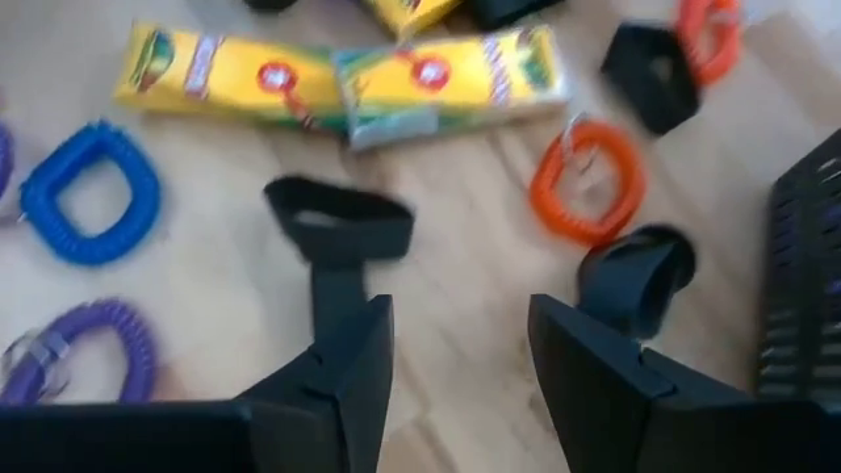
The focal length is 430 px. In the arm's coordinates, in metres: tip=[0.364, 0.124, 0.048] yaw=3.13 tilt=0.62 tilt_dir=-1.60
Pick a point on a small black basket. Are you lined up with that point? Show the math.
Small black basket: pixel (798, 373)
Where the gripper would land if lowered vertically: (455, 322)
Offset right in the picture ≈ 0.120 m
Offset up in the picture ≈ -0.020 m
Picture right, in the arm's axes = (cos(yaw), sin(yaw)) = (cos(3.13), sin(3.13)) = (-1.000, 0.012)
Picture up, in the arm's axes = (-sin(yaw), cos(yaw)) = (-0.012, -1.000)
Move = offset right × picture right + offset up × picture up = 0.120 × (-1.000, 0.012) + (-0.020) × (-0.012, -1.000) = (-0.120, 0.021) m
New position = tip + move = (0.364, 0.124) + (-0.120, 0.021) = (0.244, 0.145) m
Length of the move = √((-0.120)² + 0.021²) = 0.122 m
Lined up (within 0.02 m)? 0.122 ≥ 0.02, so no
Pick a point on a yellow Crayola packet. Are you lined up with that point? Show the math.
Yellow Crayola packet: pixel (193, 72)
Where the gripper would land if lowered vertically: (455, 322)
Offset right in the picture ≈ -0.102 m
Offset up in the picture ≈ 0.094 m
Picture right, in the arm's axes = (cos(yaw), sin(yaw)) = (cos(3.13), sin(3.13)) = (-1.000, 0.012)
Picture up, in the arm's axes = (-sin(yaw), cos(yaw)) = (-0.012, -1.000)
Move = offset right × picture right + offset up × picture up = -0.102 × (-1.000, 0.012) + 0.094 × (-0.012, -1.000) = (0.101, -0.095) m
New position = tip + move = (0.364, 0.124) + (0.101, -0.095) = (0.465, 0.029) m
Length of the move = √(0.101² + (-0.095)²) = 0.139 m
Lined up (within 0.02 m)? 0.139 ≥ 0.02, so no
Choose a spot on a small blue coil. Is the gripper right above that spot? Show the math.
Small blue coil: pixel (100, 143)
Where the gripper would land if lowered vertically: (455, 322)
Offset right in the picture ≈ -0.141 m
Offset up in the picture ≈ 0.068 m
Picture right, in the arm's axes = (cos(yaw), sin(yaw)) = (cos(3.13), sin(3.13)) = (-1.000, 0.012)
Picture up, in the arm's axes = (-sin(yaw), cos(yaw)) = (-0.012, -1.000)
Move = offset right × picture right + offset up × picture up = -0.141 × (-1.000, 0.012) + 0.068 × (-0.012, -1.000) = (0.140, -0.070) m
New position = tip + move = (0.364, 0.124) + (0.140, -0.070) = (0.504, 0.054) m
Length of the move = √(0.140² + (-0.070)²) = 0.157 m
Lined up (within 0.02 m)? 0.157 ≥ 0.02, so no
